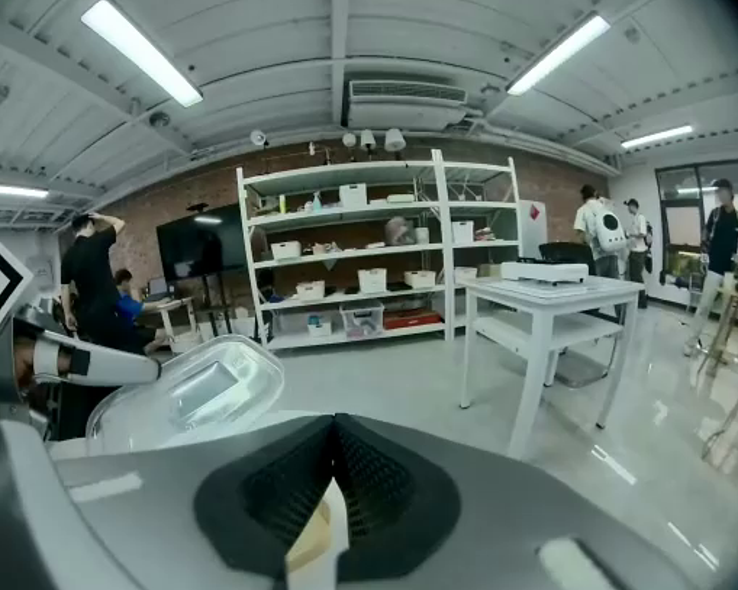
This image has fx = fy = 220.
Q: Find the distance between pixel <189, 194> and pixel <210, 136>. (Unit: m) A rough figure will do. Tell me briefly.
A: The segment joining pixel <189, 194> and pixel <210, 136> has a length of 0.8 metres.
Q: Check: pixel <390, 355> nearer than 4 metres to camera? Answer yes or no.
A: yes
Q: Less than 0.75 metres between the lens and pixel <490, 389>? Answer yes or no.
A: no
